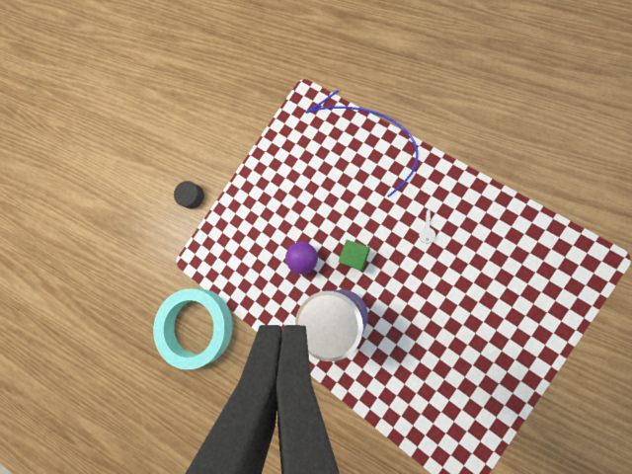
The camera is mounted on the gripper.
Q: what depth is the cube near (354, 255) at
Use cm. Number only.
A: 40.6
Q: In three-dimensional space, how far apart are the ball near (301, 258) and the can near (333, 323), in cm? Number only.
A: 11.7
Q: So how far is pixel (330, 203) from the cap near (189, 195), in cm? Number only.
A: 20.8
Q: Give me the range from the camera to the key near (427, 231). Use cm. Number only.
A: 41.8
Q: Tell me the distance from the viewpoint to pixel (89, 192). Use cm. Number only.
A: 53.7
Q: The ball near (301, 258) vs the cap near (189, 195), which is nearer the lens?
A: ball
